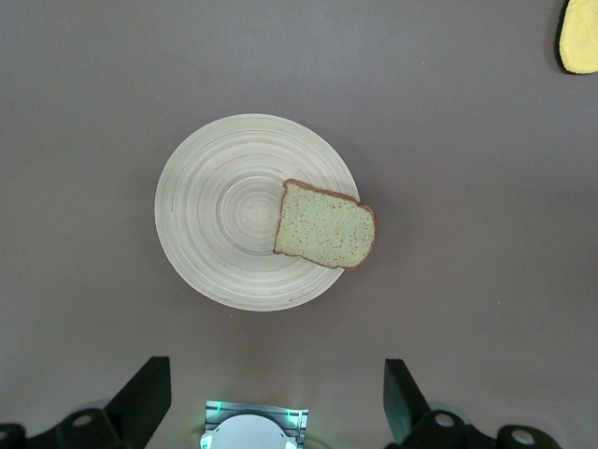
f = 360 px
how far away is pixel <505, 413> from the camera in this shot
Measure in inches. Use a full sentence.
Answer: The scene depth at pixel <505, 413> is 27.7 inches.
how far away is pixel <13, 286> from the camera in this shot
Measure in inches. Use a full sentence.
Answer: The scene depth at pixel <13, 286> is 23.7 inches.
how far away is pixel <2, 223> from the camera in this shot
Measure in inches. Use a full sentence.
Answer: The scene depth at pixel <2, 223> is 22.3 inches.
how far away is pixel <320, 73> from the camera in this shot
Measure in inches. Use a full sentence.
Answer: The scene depth at pixel <320, 73> is 19.7 inches.
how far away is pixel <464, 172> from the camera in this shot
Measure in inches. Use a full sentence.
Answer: The scene depth at pixel <464, 172> is 21.5 inches.
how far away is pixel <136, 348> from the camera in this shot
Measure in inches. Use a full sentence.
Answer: The scene depth at pixel <136, 348> is 25.4 inches.
